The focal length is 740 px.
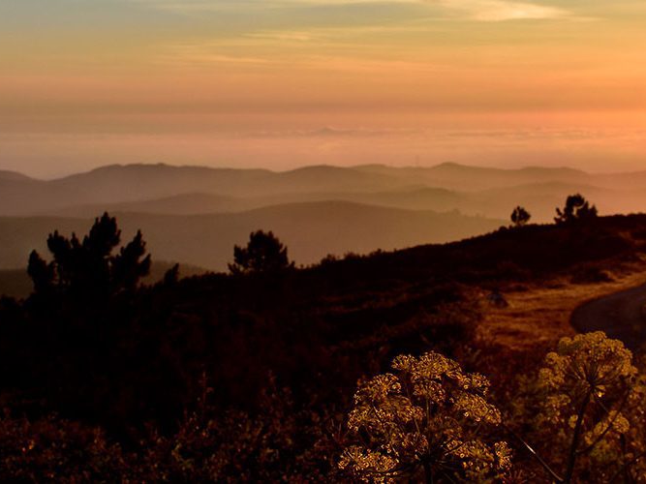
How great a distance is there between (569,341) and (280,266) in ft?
131

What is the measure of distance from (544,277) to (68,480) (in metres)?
30.4

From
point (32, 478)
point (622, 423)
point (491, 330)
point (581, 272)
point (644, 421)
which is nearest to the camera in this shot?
point (622, 423)

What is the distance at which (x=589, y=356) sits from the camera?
236 inches

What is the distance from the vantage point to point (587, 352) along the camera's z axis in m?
6.05

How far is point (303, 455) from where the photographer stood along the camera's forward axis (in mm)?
11201

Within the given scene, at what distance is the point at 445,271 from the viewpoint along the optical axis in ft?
130

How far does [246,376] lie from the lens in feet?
47.0

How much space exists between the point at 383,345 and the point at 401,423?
14.3 metres

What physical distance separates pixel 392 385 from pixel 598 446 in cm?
299

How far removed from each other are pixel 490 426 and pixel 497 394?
3.06m

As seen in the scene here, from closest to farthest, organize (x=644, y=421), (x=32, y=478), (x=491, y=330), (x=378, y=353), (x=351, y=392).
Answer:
(x=644, y=421) → (x=32, y=478) → (x=351, y=392) → (x=378, y=353) → (x=491, y=330)

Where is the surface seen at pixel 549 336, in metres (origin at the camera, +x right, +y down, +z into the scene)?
(7.53, 3.14, 24.46)

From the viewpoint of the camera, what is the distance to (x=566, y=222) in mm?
55082

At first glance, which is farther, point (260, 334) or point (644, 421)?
point (260, 334)

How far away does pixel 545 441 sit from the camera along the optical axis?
1054 cm

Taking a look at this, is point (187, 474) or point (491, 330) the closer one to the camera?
point (187, 474)

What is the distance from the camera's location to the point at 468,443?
18.2 ft

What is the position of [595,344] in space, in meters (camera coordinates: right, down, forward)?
(2.19, 0.82, 5.91)

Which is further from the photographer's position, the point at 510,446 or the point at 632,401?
the point at 510,446

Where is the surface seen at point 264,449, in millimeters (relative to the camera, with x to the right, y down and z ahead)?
(-887, 3180, 11398)

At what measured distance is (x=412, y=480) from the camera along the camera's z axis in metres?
9.62

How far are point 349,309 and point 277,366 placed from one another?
1518 centimetres
